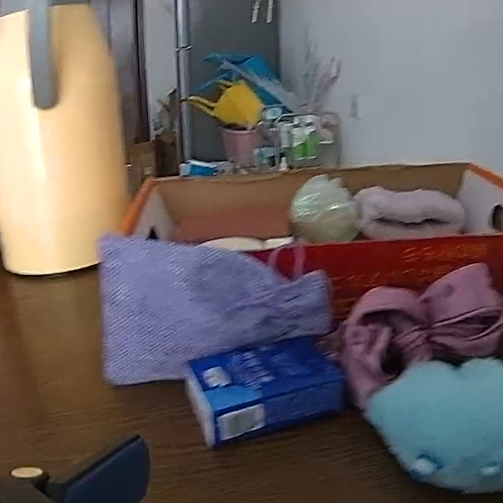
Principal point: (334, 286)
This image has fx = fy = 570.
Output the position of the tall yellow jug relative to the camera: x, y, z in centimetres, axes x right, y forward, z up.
-23.5, 41.2, 17.0

